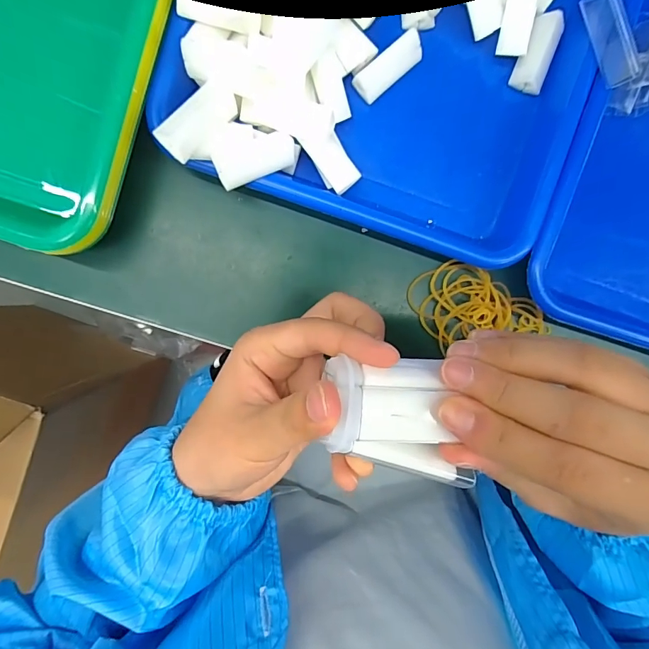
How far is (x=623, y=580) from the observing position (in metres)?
0.208

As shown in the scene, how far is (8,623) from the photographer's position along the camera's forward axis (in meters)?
0.249

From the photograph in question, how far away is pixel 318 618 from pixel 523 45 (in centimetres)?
35.3

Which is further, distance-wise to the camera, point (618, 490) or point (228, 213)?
point (228, 213)

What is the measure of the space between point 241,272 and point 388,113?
143 mm

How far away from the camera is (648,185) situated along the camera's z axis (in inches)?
11.74

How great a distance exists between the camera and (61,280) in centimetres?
28.0

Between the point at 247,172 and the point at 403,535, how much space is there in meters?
0.246

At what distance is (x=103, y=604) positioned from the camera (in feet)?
0.745

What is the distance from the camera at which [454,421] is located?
0.517ft

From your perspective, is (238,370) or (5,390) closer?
(238,370)

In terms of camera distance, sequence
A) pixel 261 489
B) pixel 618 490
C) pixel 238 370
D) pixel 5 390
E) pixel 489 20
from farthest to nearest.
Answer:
pixel 5 390 > pixel 489 20 > pixel 261 489 > pixel 238 370 > pixel 618 490

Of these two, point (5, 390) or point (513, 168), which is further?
point (5, 390)

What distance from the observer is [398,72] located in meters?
0.272

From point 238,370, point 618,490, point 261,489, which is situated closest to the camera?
point 618,490

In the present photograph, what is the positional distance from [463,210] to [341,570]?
237mm

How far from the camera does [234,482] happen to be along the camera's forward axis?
194mm

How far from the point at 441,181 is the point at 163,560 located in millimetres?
275

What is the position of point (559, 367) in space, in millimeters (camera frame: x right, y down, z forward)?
(85, 16, 155)

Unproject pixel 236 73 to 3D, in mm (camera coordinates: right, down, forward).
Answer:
(-49, -142, 241)

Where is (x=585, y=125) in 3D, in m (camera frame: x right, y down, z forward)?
(0.163, -0.124, 0.266)

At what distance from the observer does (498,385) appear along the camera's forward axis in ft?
0.514

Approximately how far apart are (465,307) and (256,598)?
0.209 meters
